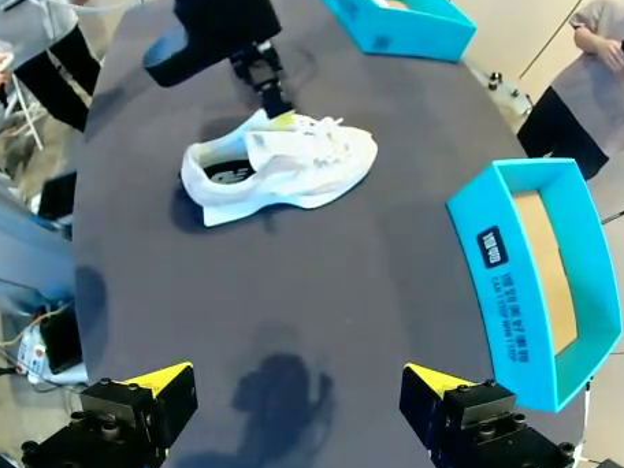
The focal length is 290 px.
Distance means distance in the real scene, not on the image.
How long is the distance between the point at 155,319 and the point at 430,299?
40.9 centimetres

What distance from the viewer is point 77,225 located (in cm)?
38.1

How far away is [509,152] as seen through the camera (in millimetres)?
545

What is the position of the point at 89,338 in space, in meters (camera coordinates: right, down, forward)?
(-0.344, 0.153, 0.325)

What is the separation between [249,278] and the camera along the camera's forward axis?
38.8 cm

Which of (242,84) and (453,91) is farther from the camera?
(453,91)

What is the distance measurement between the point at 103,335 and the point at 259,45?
0.429 meters

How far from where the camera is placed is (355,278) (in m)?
0.405

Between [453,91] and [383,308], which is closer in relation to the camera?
[383,308]

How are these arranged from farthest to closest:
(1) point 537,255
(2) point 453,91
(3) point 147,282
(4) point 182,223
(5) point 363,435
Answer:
(2) point 453,91 > (1) point 537,255 > (4) point 182,223 > (3) point 147,282 > (5) point 363,435

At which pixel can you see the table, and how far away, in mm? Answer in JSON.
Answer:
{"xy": [363, 312], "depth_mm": 390}

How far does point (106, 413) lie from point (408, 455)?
443 mm

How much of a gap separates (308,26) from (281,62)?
0.189 m

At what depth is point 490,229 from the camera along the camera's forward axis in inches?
14.45

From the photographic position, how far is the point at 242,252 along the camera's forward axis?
399 mm

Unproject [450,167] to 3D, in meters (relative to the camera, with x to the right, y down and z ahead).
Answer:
(0.264, -0.132, 0.496)

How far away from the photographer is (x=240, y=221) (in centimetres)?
41.4

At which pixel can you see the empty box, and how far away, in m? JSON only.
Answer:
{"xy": [496, 271], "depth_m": 0.368}

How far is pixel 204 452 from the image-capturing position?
0.297 m
